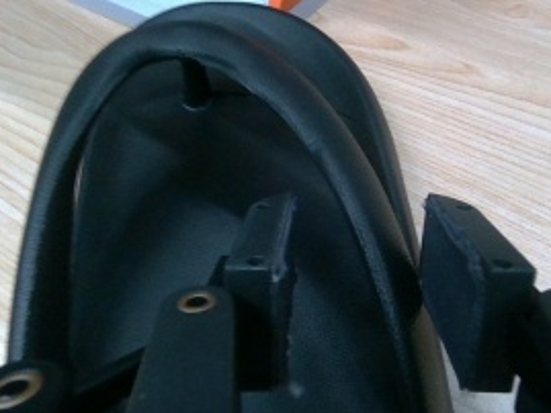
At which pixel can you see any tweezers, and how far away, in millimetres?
I don't see any tweezers in this image.
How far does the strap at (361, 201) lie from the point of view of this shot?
90 millimeters
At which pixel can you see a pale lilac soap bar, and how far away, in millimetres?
I can't spot any pale lilac soap bar.
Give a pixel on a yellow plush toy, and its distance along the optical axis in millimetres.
This image doesn't seem to have a yellow plush toy in it.
